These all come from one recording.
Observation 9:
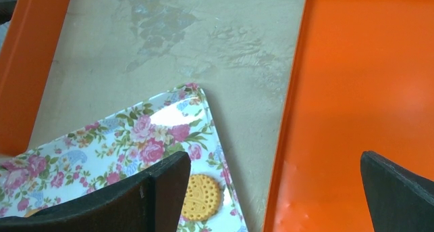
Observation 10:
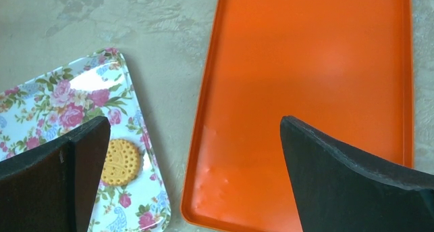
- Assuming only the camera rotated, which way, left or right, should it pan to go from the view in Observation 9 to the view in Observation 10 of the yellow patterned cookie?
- Right.
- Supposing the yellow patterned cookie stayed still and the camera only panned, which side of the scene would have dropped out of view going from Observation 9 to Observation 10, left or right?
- Left.
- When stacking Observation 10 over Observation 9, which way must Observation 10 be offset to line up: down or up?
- Down.
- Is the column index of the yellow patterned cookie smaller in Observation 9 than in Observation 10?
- No.
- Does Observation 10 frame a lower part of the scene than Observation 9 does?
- Yes.
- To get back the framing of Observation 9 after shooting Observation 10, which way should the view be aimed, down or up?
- Up.
